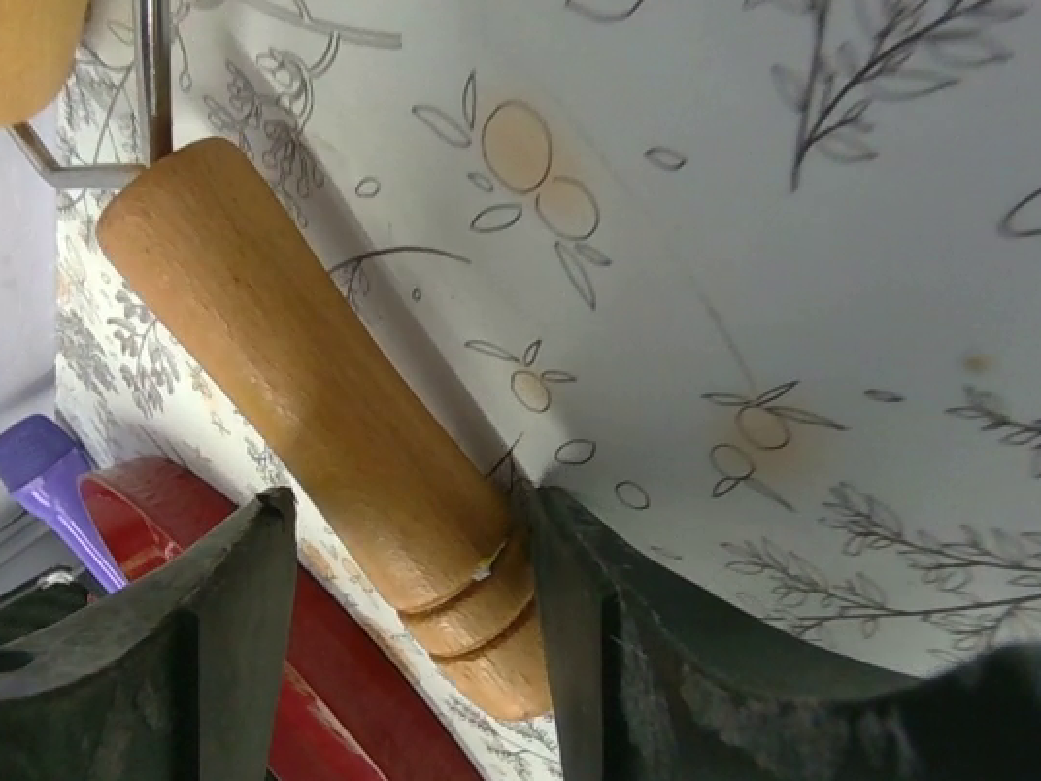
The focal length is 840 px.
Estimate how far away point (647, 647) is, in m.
0.08
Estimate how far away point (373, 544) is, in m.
0.14
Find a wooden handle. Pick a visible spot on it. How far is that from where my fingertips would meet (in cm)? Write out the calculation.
Where the fingertips would meet: pixel (412, 498), depth ≈ 14.9 cm
Wooden handle: pixel (206, 249), depth ≈ 12.9 cm
Forward = object depth - fingertip depth = 12.9 - 14.9 = -2.0 cm
Right of the fingertips ≈ -3.1 cm
Down from the fingertips ≈ -4.0 cm
Straight-line distance = sqrt(forward^2 + right^2 + down^2) = sqrt((-2.0)^2 + (-3.1)^2 + (-4.0)^2) = 5.4 cm
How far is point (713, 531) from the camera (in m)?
0.12
